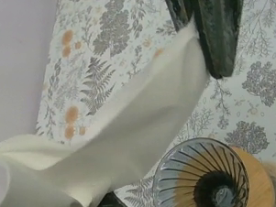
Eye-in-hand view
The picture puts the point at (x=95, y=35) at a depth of 827 millimetres.
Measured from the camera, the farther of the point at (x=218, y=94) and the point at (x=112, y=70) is the point at (x=112, y=70).
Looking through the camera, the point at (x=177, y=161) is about 430 millimetres away.
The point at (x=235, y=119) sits 568 millimetres from the camera.
